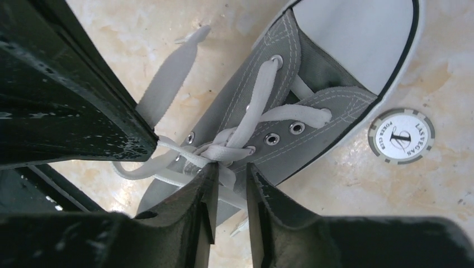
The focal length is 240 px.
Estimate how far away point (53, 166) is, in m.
0.283
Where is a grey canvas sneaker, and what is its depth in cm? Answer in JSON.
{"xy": [318, 75], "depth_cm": 13.7}
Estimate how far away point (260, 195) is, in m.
0.092
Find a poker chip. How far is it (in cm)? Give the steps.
Location: (402, 129)
Endpoints: (401, 109), (401, 164)
Apparent size = 164 − 109 = 55 px
Real size ≈ 3.9 cm
Distance from the camera = focal length × real size / apparent size = 240 × 3.9 / 55 = 17.0 cm
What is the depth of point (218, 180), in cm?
12.8
